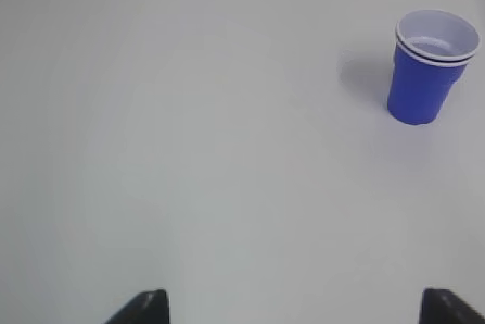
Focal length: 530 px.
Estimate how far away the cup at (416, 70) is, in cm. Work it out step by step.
Actual size ≈ 10.5 cm
Endpoints: (390, 112), (451, 14)
Size in pixels = √((451 − 390)² + (112 − 14)²) = 115 px
Depth = focal length × actual size / size in pixels = 530 × 10.5 / 115 = 48.4 cm
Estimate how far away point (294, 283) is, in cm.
39.6
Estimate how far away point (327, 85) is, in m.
0.55
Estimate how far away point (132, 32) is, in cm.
57.6
